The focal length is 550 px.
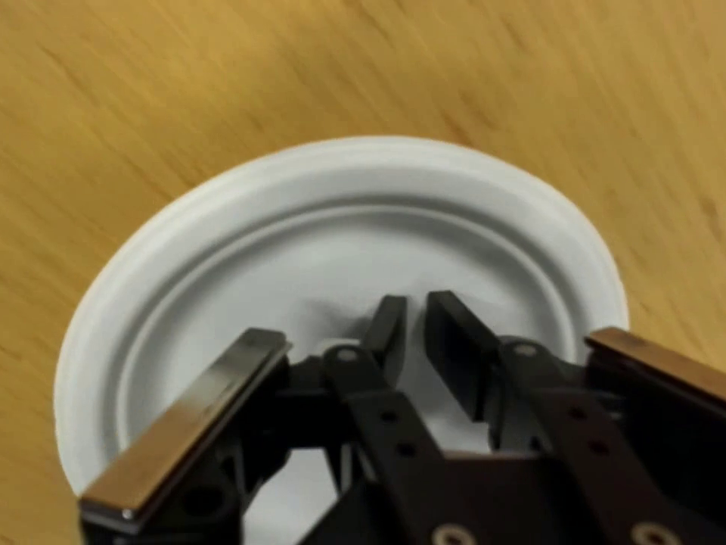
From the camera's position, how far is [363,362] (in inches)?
4.92

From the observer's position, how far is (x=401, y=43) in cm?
13.5

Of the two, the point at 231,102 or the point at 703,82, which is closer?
the point at 231,102

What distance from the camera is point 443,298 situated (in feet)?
0.523

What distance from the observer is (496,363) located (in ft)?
0.413

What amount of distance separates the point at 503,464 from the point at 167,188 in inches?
4.04

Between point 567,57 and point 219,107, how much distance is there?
0.289 ft

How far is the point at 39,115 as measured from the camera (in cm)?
12.6

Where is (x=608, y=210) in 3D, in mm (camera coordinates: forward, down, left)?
(167, -18, -71)

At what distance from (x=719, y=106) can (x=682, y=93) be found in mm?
13

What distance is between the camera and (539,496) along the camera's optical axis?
8.5 centimetres

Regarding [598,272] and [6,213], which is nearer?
[6,213]

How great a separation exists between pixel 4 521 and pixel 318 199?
0.158 m

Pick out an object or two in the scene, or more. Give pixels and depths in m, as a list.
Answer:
- plate (324,213): 0.142 m

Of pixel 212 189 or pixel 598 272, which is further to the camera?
pixel 598 272

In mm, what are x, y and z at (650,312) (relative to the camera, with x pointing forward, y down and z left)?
(188, 13, -94)

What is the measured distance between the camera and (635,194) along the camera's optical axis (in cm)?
16.6

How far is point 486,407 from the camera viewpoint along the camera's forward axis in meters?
0.123
